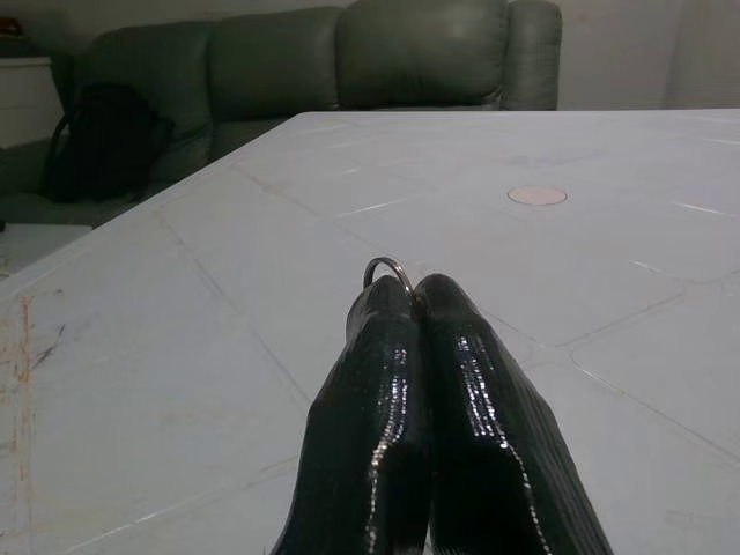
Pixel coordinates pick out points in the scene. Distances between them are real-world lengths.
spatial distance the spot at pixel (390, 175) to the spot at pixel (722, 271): 298 millimetres
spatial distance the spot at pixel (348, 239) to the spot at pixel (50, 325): 197 millimetres
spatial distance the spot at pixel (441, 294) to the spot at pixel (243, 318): 202 millimetres
